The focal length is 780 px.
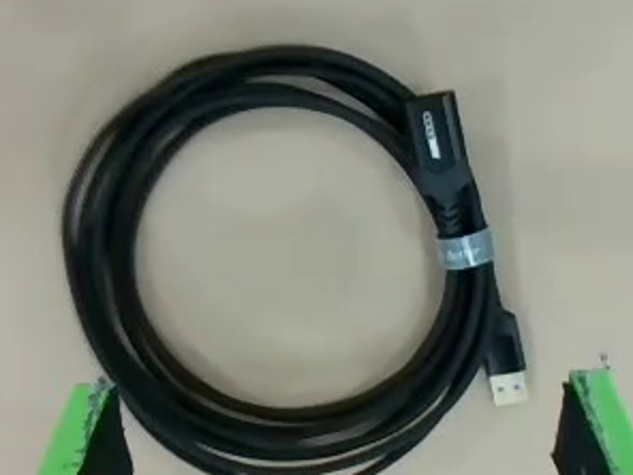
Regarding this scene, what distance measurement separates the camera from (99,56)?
26.6 centimetres

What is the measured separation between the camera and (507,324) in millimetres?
266

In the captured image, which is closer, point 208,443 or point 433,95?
point 433,95

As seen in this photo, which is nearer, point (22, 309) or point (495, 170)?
point (495, 170)

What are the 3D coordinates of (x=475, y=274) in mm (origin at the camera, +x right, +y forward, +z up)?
(53, 255, -12)

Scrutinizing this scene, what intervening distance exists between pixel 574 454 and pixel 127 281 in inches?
7.31

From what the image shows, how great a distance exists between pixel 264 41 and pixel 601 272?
0.477ft

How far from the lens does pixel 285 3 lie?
10.18 inches

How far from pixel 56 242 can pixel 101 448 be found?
0.166m

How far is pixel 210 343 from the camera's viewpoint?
0.926 feet

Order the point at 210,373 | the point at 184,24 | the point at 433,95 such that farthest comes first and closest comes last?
1. the point at 210,373
2. the point at 184,24
3. the point at 433,95

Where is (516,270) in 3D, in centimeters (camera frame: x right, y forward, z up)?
(7.1, 27.0, -1.2)

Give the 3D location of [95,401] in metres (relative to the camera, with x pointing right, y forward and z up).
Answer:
(-0.040, 0.134, -0.029)

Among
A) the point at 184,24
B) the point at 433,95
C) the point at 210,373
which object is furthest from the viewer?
the point at 210,373

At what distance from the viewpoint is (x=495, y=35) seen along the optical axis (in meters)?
0.256

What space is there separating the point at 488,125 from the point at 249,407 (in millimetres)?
134

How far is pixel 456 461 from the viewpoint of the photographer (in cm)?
28.5

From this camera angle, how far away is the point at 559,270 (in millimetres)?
269

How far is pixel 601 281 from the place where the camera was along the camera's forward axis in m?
0.268

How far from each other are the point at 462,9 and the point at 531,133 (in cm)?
4.9

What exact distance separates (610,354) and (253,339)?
0.436 feet

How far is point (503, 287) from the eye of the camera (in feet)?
0.891
